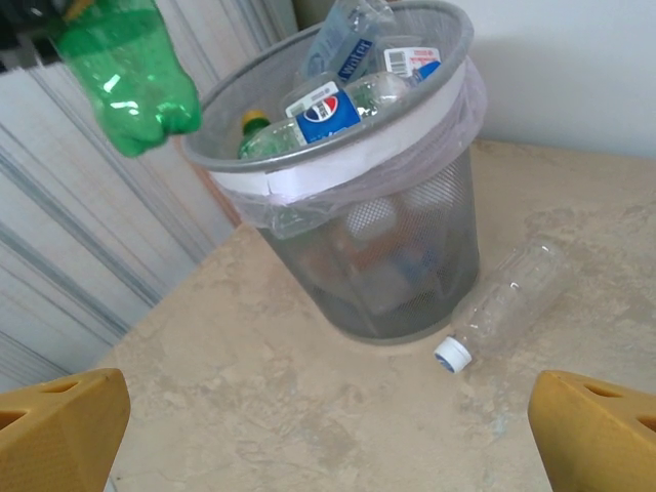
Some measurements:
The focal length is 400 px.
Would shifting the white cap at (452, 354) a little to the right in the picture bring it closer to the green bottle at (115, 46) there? No
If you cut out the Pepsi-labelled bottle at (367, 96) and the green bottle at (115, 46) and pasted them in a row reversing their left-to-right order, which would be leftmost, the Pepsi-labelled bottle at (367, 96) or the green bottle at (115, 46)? The Pepsi-labelled bottle
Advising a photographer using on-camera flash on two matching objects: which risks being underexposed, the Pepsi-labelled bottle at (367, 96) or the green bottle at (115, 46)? The Pepsi-labelled bottle
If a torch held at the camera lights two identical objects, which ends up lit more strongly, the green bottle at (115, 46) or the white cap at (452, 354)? The green bottle
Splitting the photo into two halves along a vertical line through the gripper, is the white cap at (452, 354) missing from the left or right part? Left
